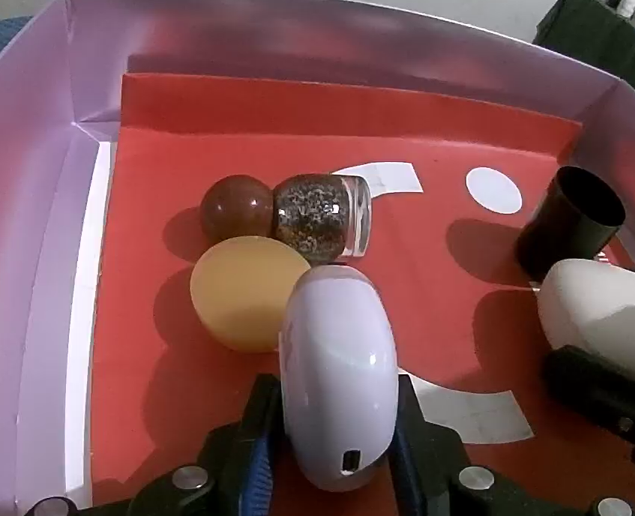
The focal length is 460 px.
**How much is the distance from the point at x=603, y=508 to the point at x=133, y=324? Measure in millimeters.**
The point at x=603, y=508 and the point at x=133, y=324 are 132 millimetres apart.

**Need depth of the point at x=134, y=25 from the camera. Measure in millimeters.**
The camera sees the point at x=134, y=25 at a depth of 165 millimetres.

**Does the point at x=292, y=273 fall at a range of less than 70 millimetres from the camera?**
Nope.

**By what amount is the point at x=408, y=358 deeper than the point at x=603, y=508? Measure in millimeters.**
Seen from the camera, the point at x=408, y=358 lies further off than the point at x=603, y=508 by about 88 millimetres.

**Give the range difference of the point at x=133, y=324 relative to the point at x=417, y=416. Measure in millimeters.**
The depth of the point at x=133, y=324 minus the depth of the point at x=417, y=416 comes out to 38 millimetres.

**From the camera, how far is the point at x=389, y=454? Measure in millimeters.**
In this image, the depth of the point at x=389, y=454 is roughly 96 millimetres.

